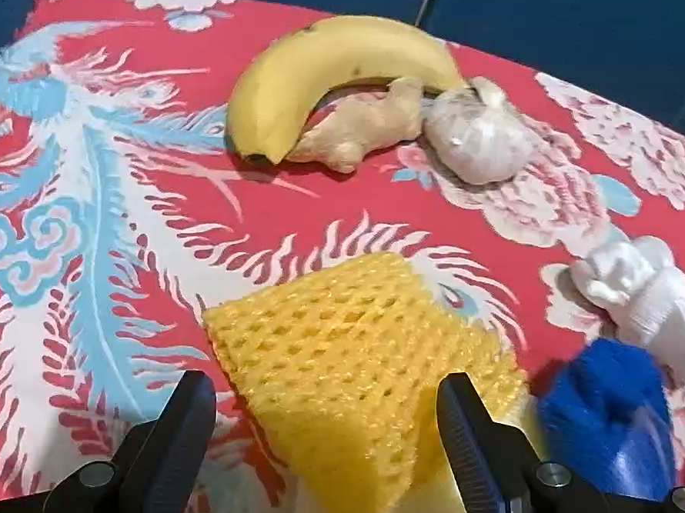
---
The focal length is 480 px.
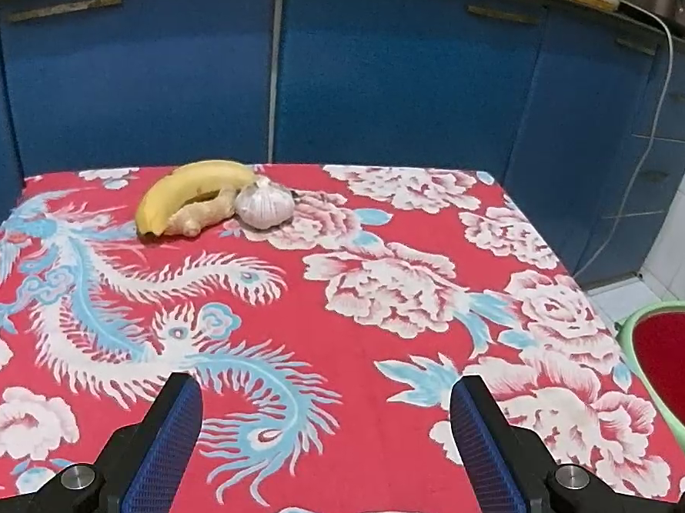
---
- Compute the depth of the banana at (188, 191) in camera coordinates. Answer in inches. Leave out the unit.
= 17.5
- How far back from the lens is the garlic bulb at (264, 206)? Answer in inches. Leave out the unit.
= 16.7
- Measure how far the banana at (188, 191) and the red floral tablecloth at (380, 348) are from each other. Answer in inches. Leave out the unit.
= 9.6
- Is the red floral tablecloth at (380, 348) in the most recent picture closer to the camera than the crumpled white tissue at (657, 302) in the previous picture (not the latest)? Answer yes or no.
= no
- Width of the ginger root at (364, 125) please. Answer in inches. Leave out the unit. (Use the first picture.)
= 1.1
